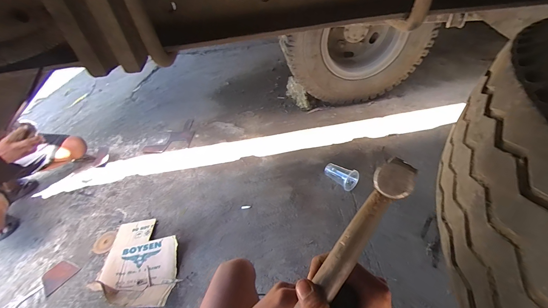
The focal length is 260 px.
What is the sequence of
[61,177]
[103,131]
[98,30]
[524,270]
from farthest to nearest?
[103,131]
[61,177]
[98,30]
[524,270]

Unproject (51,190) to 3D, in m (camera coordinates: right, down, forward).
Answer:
(-1.021, 0.166, 1.199)

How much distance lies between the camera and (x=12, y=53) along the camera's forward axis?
0.237 meters

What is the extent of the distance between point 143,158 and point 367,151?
112.1 cm

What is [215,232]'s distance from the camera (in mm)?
1006

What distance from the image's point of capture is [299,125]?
1475 millimetres

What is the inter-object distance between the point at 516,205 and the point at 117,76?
2.333 m

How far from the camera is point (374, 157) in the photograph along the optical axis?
49.30 inches

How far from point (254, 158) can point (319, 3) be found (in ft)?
3.355

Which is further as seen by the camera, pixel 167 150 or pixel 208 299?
pixel 167 150

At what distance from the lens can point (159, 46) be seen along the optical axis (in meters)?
0.263

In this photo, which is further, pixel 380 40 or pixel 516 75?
pixel 380 40

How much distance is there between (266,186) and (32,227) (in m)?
0.940

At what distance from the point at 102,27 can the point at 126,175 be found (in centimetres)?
118.5

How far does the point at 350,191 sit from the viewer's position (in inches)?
43.68

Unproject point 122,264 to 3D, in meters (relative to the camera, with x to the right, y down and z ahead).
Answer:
(-0.527, 0.386, 0.913)

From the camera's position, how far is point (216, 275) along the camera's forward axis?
0.587 meters

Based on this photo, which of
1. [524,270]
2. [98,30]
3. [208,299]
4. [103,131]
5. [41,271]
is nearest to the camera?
[524,270]

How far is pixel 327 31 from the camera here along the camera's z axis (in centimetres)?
126.8

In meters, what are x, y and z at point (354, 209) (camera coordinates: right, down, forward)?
(0.324, 0.222, 1.047)

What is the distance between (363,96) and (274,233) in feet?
3.337

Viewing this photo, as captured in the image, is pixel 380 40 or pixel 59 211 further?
pixel 380 40

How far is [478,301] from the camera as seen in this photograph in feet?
0.723
